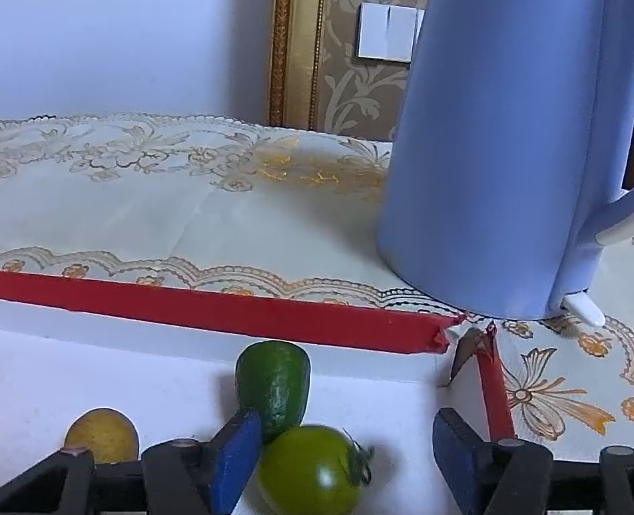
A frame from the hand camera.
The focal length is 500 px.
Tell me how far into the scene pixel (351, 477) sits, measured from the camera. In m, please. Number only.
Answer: 0.140
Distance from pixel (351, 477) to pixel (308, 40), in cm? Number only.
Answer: 70.5
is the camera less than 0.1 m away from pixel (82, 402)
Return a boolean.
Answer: false
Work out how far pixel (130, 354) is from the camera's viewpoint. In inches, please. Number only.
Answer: 8.8
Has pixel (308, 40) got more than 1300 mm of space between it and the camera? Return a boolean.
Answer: false
